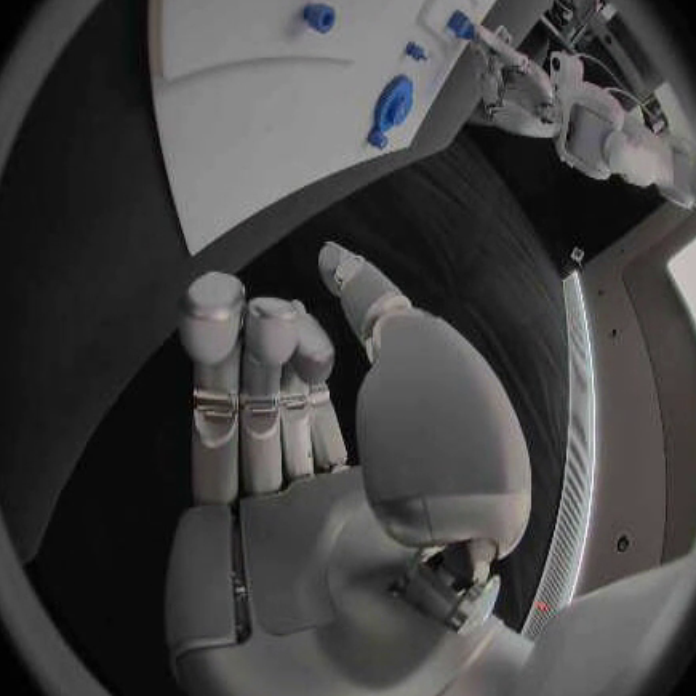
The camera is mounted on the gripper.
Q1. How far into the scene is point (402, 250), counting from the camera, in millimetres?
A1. 922 millimetres.

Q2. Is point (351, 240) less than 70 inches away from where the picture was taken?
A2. Yes.

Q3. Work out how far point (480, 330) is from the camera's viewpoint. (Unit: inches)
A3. 39.4 inches.

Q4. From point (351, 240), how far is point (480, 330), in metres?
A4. 0.753 metres.

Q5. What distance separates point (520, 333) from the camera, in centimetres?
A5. 115.5 centimetres.

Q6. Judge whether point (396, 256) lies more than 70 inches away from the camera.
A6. No.

